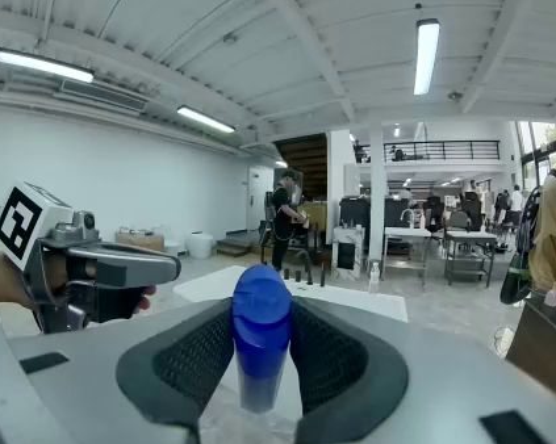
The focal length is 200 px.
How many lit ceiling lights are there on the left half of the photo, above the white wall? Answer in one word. Two
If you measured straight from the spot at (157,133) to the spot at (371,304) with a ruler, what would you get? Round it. 4.2 metres
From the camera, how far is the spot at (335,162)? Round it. 4.0 metres
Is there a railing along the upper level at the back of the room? Yes, a dark railing runs along the upper level.
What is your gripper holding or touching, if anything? A blue bottle-like object
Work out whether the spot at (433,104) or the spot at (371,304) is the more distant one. The spot at (433,104)
